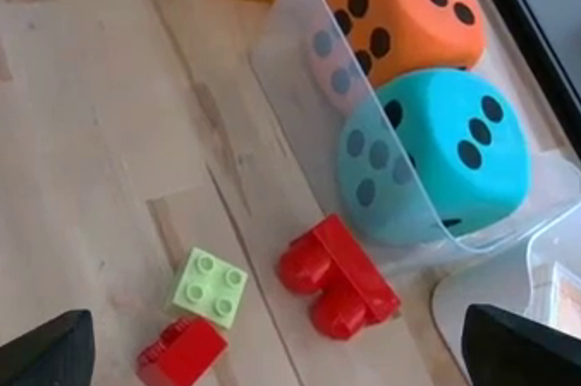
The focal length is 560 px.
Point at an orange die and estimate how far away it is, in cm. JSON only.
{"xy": [401, 12], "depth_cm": 31.2}
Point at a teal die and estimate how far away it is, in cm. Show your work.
Position in the image: (435, 136)
Endpoints: (336, 174), (521, 135)
Span in pixels = √((521 - 336)² + (174 - 135)²) = 189 px
Physical span ≈ 10.6 cm
Depth = focal length × physical span / span in pixels = 560 × 10.6 / 189 = 31.4 cm
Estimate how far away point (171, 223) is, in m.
0.30
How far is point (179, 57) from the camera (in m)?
0.34
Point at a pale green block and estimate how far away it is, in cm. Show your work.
Position in the image: (210, 283)
Endpoints: (179, 273), (239, 302)
Span in pixels = √((239 - 179)² + (302 - 273)²) = 67 px
Physical span ≈ 3.3 cm
Depth = focal length × physical span / span in pixels = 560 × 3.3 / 67 = 27.6 cm
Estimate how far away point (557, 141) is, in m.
0.49
